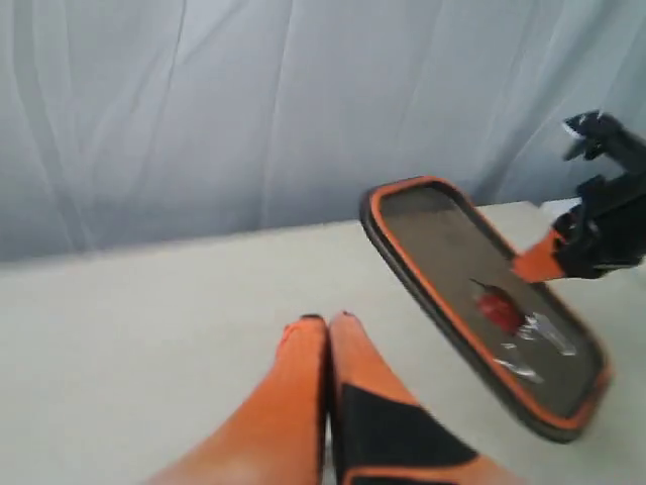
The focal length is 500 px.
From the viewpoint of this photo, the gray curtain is 63.5 cm away.
